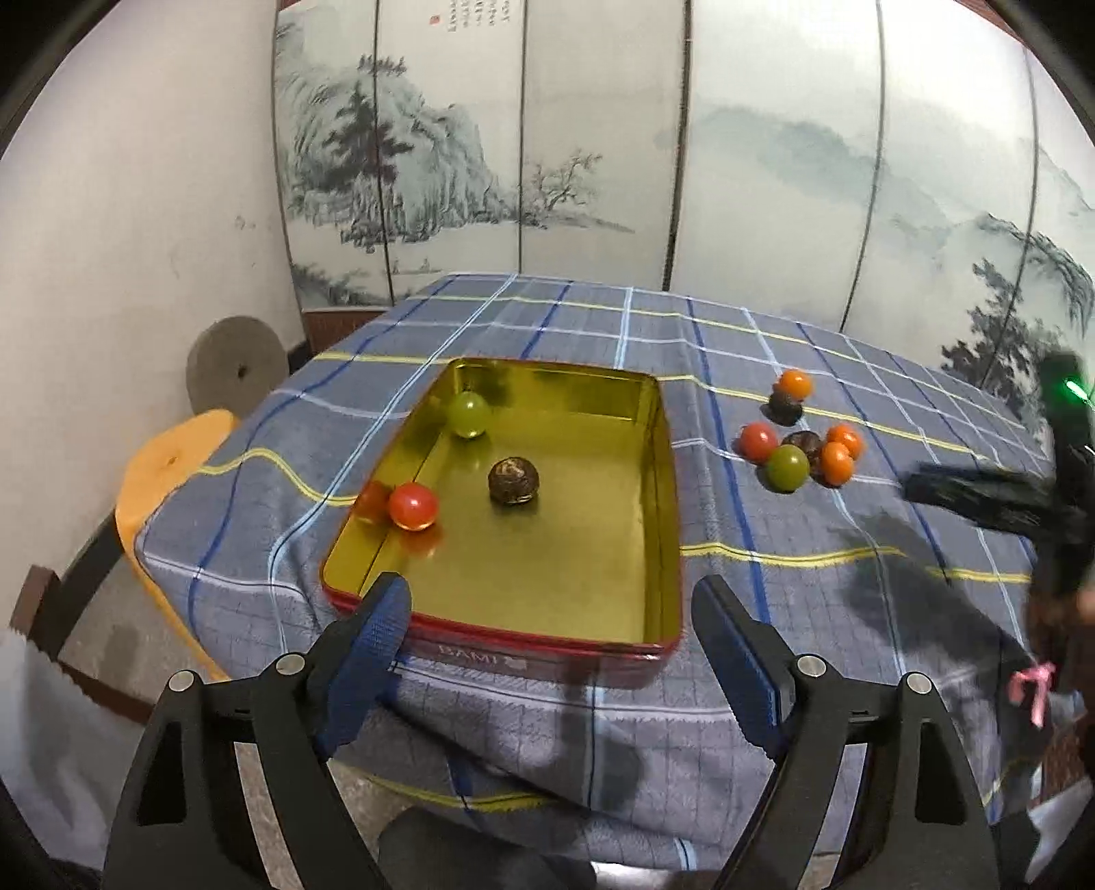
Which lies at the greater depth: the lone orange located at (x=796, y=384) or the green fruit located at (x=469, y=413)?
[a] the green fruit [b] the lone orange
b
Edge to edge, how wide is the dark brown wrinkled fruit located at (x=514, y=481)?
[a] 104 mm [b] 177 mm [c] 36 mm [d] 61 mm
c
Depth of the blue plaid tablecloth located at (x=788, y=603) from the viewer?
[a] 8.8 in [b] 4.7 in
a
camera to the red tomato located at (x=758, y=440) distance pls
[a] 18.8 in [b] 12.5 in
b
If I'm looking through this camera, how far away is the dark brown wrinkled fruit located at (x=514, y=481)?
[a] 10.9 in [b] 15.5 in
a
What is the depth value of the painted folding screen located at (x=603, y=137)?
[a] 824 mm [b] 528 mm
a
